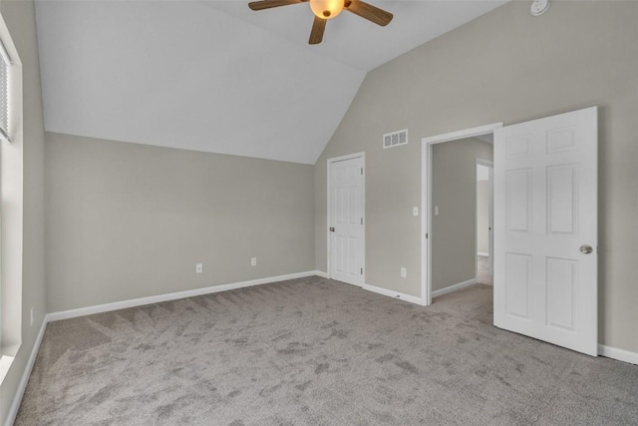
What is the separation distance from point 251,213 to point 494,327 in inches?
139

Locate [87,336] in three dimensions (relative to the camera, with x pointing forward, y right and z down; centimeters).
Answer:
(286, -220, 118)

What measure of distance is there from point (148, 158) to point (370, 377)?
360 centimetres

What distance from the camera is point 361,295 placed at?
4.18 m

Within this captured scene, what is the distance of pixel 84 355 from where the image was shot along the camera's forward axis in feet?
8.19

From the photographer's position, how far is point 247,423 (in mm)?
1703

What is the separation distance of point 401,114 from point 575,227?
232cm

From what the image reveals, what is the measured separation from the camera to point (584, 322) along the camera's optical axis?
8.11ft

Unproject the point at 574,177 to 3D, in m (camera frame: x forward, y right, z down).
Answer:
(2.53, 2.15, -0.30)

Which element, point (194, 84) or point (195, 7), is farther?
point (194, 84)

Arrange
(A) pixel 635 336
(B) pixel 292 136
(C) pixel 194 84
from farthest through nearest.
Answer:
(B) pixel 292 136, (C) pixel 194 84, (A) pixel 635 336

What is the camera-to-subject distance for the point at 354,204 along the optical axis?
4.73 meters

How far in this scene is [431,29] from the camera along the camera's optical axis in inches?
135

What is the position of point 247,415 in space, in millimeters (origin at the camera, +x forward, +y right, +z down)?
(1769, -419, 1191)

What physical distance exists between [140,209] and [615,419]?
183 inches

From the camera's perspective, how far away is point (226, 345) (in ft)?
8.78

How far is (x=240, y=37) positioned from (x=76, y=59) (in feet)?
5.22

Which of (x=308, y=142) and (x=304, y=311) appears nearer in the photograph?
(x=304, y=311)

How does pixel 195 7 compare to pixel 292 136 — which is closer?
pixel 195 7

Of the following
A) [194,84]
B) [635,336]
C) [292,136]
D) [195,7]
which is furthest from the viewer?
[292,136]

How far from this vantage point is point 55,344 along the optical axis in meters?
2.68

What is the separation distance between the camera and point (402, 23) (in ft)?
10.8

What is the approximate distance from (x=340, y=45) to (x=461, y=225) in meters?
3.09
